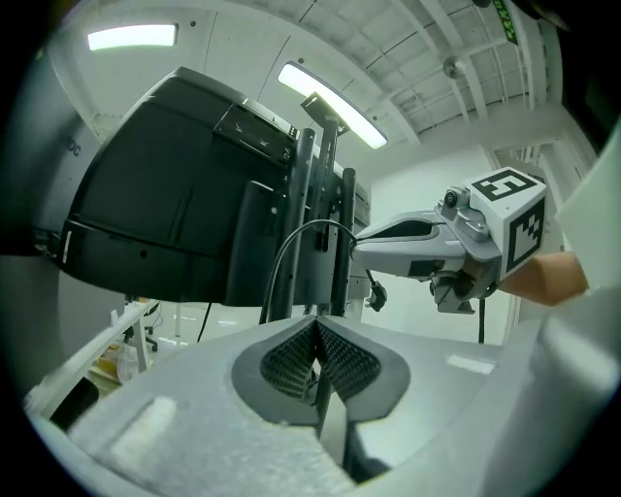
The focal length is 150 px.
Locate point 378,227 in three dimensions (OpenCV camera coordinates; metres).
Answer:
(0.075, -0.020, 0.153)

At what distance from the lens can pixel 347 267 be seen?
433 millimetres

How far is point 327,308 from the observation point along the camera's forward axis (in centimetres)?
47.1

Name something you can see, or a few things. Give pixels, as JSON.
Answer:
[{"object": "cable", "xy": [277, 260]}]

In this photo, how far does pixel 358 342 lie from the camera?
0.07 m

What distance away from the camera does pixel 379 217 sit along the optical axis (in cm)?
163.9

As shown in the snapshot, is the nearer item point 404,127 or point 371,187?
point 404,127

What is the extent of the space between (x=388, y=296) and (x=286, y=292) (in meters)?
1.41

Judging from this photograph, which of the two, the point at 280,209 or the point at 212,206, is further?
the point at 280,209

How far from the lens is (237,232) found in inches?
12.43

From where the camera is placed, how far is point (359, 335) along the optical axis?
0.237ft

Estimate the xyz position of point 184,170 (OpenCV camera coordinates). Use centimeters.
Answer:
(-28.6, -17.1, 24.7)

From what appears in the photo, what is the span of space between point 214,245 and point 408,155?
2067 mm

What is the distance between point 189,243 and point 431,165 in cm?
195.3

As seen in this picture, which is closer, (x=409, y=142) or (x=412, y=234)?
(x=412, y=234)

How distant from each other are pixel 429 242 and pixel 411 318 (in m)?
1.44

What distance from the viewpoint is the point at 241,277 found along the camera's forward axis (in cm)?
30.7

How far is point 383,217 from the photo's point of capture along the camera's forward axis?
1596 millimetres
